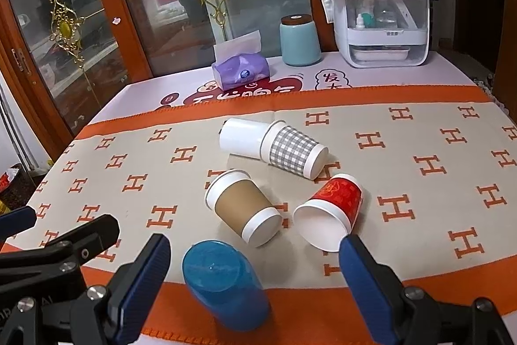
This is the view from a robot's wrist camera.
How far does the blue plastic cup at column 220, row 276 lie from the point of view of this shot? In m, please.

The blue plastic cup at column 220, row 276 sits about 0.204 m away.

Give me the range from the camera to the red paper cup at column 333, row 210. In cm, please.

Around 27.1 cm.

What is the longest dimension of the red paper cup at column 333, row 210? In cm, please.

9.6 cm end to end.

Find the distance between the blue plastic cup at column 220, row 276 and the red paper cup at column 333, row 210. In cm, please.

Estimated: 13.5 cm.

